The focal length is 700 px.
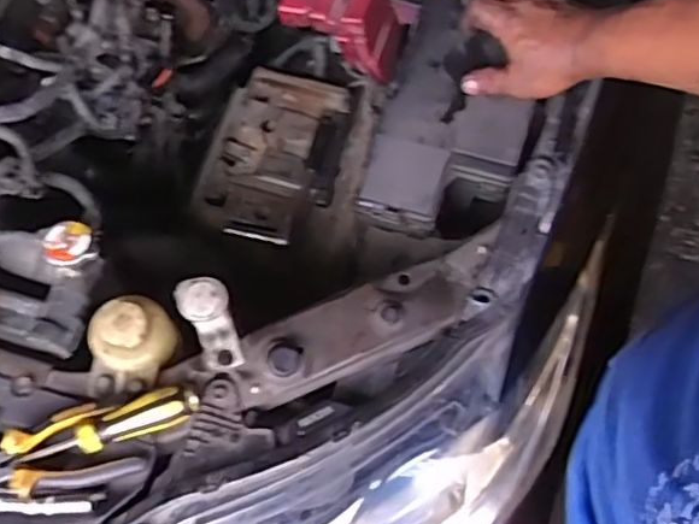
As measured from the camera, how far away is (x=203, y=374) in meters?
0.631

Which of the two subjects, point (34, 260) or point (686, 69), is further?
point (34, 260)

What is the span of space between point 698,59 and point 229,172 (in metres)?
0.584

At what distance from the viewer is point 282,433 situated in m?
0.604

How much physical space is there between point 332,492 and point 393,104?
14.76 inches

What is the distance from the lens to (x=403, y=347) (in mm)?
637

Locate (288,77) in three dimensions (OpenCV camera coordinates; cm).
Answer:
(-8.6, -25.0, 99.5)

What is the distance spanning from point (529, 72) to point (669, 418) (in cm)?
37.4

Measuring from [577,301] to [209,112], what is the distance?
59.9 cm

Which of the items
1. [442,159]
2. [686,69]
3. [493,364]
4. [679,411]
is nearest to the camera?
[679,411]

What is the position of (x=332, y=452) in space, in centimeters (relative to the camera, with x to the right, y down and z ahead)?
(-1.5, 16.3, 58.7)

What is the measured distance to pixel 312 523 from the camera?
0.581m

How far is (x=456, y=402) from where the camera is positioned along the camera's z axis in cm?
60.8

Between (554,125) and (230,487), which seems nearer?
(230,487)

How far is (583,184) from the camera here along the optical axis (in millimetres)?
2107

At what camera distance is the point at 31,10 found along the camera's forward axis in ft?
2.616

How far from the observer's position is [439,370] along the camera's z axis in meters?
0.614

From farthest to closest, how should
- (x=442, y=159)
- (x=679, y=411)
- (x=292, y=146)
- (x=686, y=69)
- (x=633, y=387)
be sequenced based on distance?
(x=292, y=146)
(x=442, y=159)
(x=686, y=69)
(x=633, y=387)
(x=679, y=411)

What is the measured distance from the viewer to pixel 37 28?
0.807m

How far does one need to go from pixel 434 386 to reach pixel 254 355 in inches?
6.39

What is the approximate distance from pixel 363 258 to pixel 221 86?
0.367 metres

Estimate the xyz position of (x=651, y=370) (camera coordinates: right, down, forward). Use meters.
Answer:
(0.181, 0.066, 0.431)

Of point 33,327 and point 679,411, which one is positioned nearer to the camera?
point 679,411
